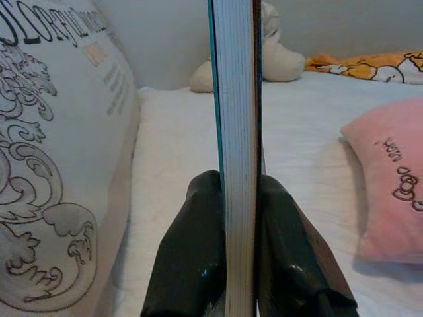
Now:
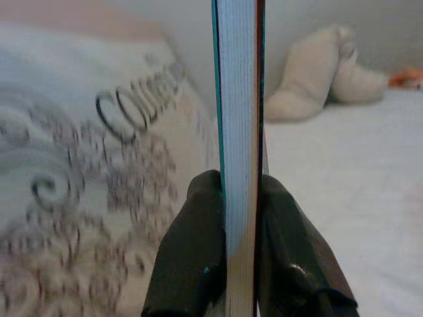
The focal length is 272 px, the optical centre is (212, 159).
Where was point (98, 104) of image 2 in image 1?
out of view
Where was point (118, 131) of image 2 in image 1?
out of view
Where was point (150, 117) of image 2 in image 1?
[26, 36]
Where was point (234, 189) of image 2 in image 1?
moved
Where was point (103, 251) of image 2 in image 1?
out of view
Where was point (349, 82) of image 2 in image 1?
[272, 60]
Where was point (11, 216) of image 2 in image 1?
out of view
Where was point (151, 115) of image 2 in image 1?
[29, 36]
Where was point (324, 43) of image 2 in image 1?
hidden
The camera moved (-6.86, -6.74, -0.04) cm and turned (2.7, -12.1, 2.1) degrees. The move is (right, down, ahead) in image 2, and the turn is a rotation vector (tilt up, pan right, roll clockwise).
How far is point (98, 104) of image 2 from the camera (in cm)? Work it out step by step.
Same point in image 1: out of view, so can't triangulate
Estimated depth: about 27.0 cm
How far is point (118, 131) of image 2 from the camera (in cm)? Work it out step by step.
Same point in image 1: out of view, so can't triangulate
Estimated depth: about 28.6 cm
